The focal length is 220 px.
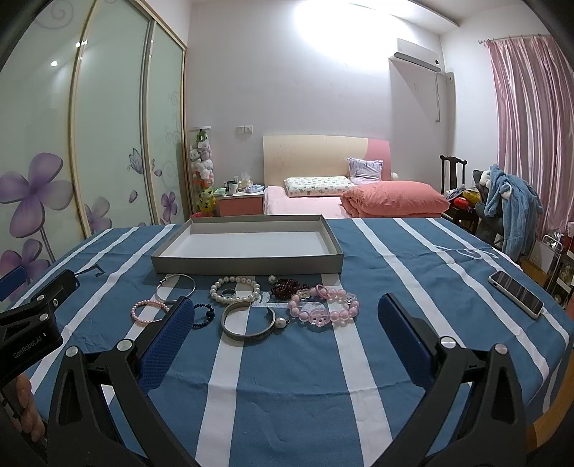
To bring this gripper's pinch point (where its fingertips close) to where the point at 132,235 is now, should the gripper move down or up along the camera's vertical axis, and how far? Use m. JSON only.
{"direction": "up", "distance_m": 0.030}

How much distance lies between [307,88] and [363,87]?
0.676 m

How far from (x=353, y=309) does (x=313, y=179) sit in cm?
207.1

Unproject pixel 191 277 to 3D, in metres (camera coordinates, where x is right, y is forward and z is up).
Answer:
(-0.158, 0.340, -0.074)

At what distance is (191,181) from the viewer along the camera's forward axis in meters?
2.335

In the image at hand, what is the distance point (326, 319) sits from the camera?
25.2cm

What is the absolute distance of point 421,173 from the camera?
249.5 centimetres

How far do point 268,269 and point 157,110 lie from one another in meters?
1.900

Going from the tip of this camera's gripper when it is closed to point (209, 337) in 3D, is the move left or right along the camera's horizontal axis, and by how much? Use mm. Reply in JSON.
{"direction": "left", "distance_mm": 91}

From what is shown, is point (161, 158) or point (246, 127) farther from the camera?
point (246, 127)

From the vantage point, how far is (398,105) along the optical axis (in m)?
2.161

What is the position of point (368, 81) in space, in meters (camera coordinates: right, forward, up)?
(0.978, 2.040, 1.804)

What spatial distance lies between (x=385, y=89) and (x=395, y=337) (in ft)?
9.589

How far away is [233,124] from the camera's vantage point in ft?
7.037

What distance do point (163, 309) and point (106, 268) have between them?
0.226m

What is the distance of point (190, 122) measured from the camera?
2.076m

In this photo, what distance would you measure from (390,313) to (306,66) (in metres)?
2.656

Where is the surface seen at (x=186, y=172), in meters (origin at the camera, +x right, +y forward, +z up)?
(-1.135, 2.265, 0.689)

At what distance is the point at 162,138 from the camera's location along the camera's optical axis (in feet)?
5.327

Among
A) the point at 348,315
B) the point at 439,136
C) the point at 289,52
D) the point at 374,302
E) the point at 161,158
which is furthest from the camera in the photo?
the point at 439,136

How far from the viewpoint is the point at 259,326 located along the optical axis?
0.812 ft

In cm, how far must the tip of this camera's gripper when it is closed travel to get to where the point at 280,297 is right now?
17.4

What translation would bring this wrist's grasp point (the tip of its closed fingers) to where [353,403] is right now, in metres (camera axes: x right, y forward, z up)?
(0.058, 0.018, -0.115)

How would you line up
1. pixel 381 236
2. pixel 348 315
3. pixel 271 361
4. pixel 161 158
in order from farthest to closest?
pixel 161 158 → pixel 381 236 → pixel 348 315 → pixel 271 361

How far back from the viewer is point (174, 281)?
32.9 cm

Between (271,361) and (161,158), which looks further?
(161,158)

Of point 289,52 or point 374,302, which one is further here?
point 289,52
